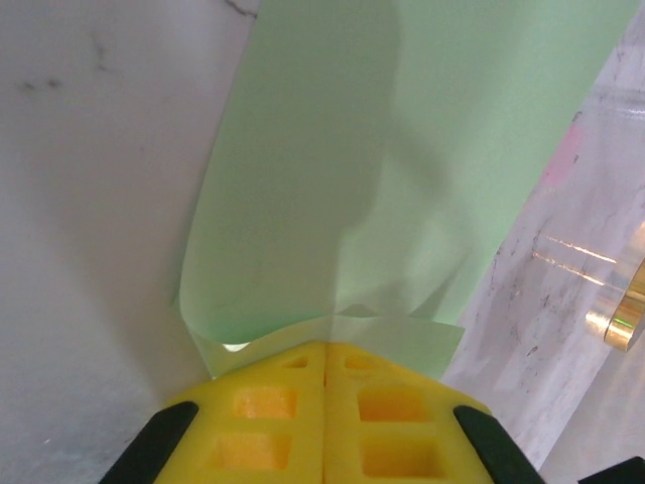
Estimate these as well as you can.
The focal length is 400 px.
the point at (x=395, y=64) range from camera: 2.8 inches
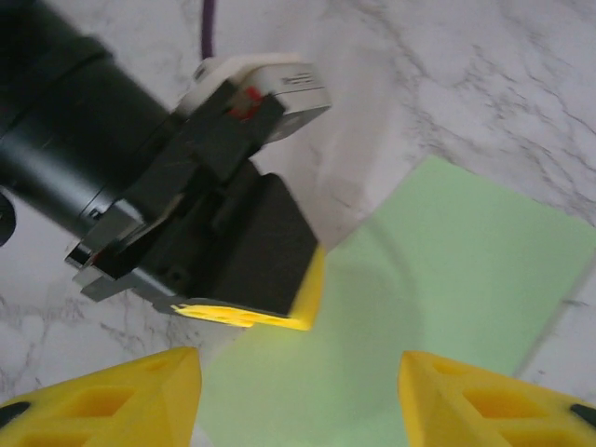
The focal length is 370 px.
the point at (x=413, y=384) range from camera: 3.2 inches
